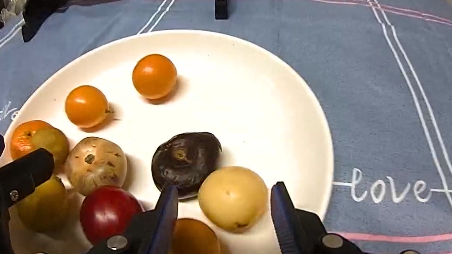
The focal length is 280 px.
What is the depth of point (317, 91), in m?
0.23
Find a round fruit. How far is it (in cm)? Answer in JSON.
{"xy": [153, 74], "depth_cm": 21.4}
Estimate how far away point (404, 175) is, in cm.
17.0
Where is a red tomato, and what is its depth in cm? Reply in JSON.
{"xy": [108, 208], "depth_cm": 13.1}
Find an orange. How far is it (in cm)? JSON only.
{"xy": [19, 146], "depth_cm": 16.1}
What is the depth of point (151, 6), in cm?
38.0
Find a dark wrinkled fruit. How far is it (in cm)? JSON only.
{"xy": [183, 162], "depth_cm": 16.5}
